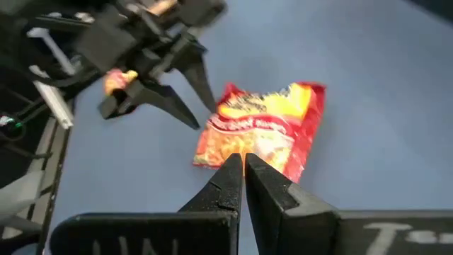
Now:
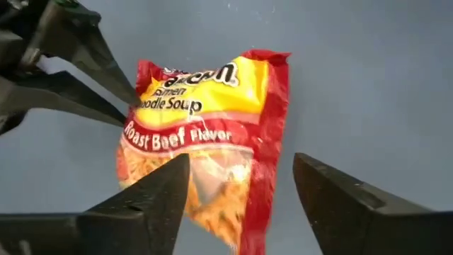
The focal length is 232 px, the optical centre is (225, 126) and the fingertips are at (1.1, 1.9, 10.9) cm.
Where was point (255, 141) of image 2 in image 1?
[296, 134]
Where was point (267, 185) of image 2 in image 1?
[299, 162]
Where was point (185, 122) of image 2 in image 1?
[254, 116]
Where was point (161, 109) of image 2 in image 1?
[238, 109]
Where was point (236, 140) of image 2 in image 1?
[284, 131]
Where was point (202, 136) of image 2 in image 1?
[264, 125]
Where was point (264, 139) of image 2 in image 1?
[302, 134]
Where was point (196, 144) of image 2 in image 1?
[259, 128]
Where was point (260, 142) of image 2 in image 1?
[299, 135]
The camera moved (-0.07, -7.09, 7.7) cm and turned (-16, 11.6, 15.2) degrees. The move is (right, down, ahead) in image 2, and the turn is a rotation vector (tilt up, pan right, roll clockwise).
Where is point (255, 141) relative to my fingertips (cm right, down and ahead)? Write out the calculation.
Same point in image 1: (296, 134)
Lens distortion: small
Corrected for the turn = (296, 134) rotated by (16, -11.6, -15.2) degrees = (240, 57)
Parallax in y = 57 - 141 = -84 px
Pixels from centre = 57 - 126 = -69 px
Depth = (focal length × move down - pixels from centre × move ahead) / parallax = (232 × (-7.09) - (-69) × 7.7) / (-84) = (-1644.88 - (-531.3)) / (-84) = -1113.58 / (-84) = 13.3 cm
Right of the camera = (x - centre x) × depth / focal length = (255 - 225) × 13.3 / 232 = 1.7 cm
Down from the camera = (y - centre y) × depth / focal length = (141 - 126) × 13.3 / 232 = 0.9 cm
Offset = (right, down, depth) - fingertips = (1.7, 0.9, 13.3) - (1.1, 1.9, 10.9) = (0.6, -1.0, 2.4) cm
Would the fingertips close on that exact spot? no
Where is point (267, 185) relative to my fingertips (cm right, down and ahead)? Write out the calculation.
Same point in image 1: (299, 162)
Lens distortion: small
Corrected for the turn = (299, 162) rotated by (16, -11.6, -15.2) degrees = (248, 83)
Parallax in y = 83 - 185 = -102 px
Pixels from centre = 83 - 126 = -43 px
Depth = (focal length × move down - pixels from centre × move ahead) / parallax = (232 × (-7.09) - (-43) × 7.7) / (-102) = (-1644.88 - (-331.1)) / (-102) = -1313.78 / (-102) = 12.9 cm
Right of the camera = (x - centre x) × depth / focal length = (267 - 225) × 12.9 / 232 = 2.3 cm
Down from the camera = (y - centre y) × depth / focal length = (185 - 126) × 12.9 / 232 = 3.3 cm
Offset = (right, down, depth) - fingertips = (2.3, 3.3, 12.9) - (1.1, 1.9, 10.9) = (1.2, 1.4, 2.0) cm
Would the fingertips close on that exact spot? no
